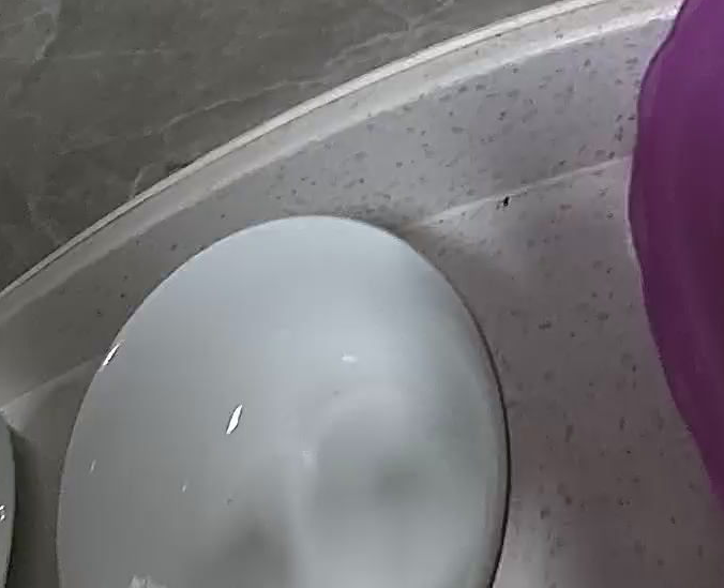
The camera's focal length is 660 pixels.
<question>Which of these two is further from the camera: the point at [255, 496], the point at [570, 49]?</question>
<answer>point at [255, 496]</answer>
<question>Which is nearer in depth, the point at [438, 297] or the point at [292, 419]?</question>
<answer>point at [438, 297]</answer>
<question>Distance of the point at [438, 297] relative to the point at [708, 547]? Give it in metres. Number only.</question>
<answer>0.096</answer>
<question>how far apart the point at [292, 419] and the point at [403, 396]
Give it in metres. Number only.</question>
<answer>0.041</answer>
